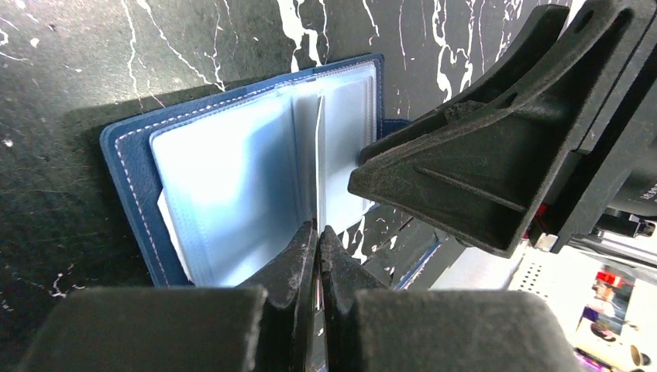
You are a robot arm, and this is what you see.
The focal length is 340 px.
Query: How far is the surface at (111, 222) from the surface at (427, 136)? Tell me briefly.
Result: The distance separating the surface at (111, 222) and the surface at (427, 136) is roughly 13.1 centimeters.
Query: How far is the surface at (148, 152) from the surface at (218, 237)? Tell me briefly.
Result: The distance separating the surface at (148, 152) and the surface at (218, 237) is roughly 4.8 centimeters.
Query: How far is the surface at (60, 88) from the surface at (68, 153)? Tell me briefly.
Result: The distance separating the surface at (60, 88) and the surface at (68, 153) is roughly 2.0 centimeters.
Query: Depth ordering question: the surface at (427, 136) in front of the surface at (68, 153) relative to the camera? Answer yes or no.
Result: No.
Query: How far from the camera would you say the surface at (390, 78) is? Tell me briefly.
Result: In camera coordinates, the surface at (390, 78) has a depth of 21.6 centimeters.
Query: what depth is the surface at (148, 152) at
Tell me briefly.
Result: Looking through the camera, the surface at (148, 152) is about 11.7 centimeters away.
